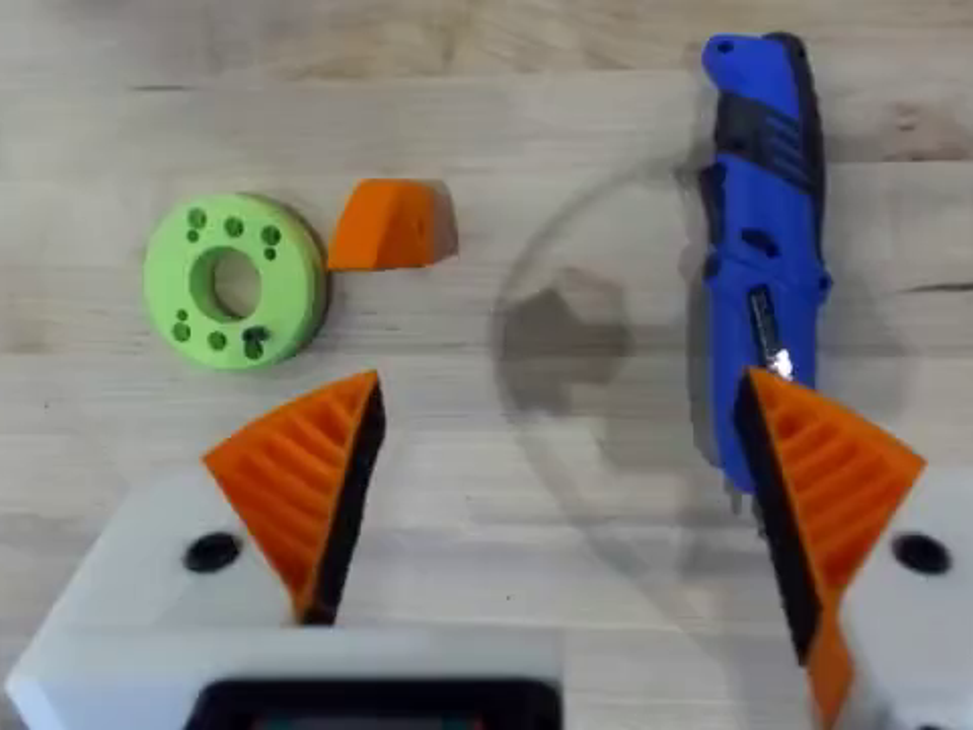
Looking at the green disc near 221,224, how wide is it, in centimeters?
Looks like 9.1 cm.

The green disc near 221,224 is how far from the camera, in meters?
Estimated at 0.361 m.

